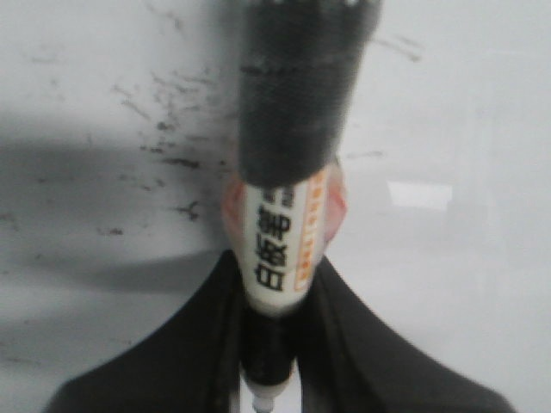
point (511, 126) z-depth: 4.0 in.
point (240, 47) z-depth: 3.5 in.
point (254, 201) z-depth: 3.1 in.
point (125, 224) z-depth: 4.8 in.
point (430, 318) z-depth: 5.9 in.
